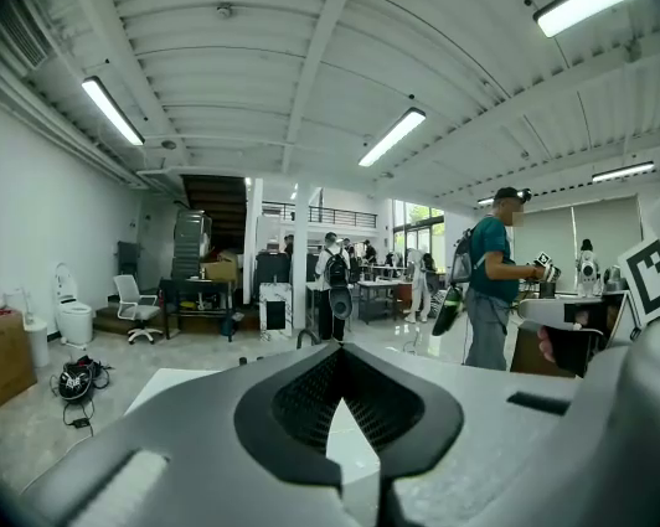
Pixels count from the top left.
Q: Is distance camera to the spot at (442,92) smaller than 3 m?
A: yes
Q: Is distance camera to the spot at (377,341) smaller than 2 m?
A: no
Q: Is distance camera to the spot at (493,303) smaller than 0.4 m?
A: no
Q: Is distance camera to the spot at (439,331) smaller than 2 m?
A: yes
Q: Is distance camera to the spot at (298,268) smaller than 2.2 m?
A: no
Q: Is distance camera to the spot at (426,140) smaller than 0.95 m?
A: no
